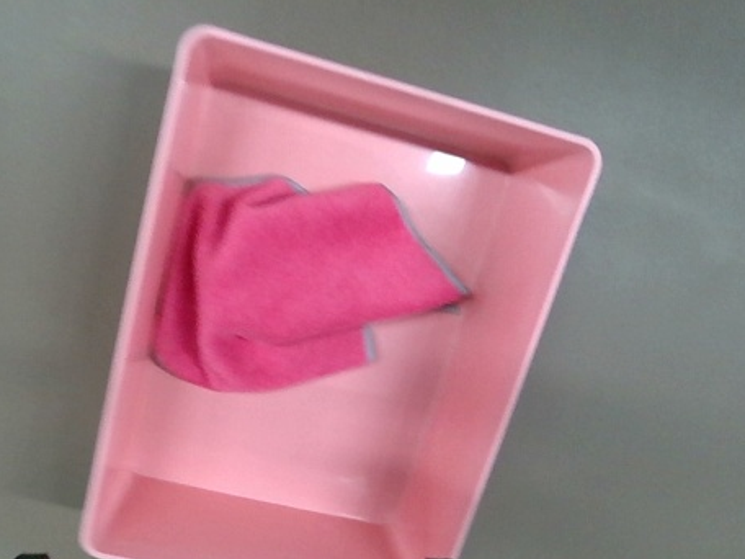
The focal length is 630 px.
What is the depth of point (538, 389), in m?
0.498
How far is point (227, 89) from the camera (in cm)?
42.2
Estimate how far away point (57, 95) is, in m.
0.421
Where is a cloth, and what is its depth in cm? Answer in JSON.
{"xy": [289, 283], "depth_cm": 43.6}
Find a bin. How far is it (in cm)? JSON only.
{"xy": [502, 373], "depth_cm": 40.9}
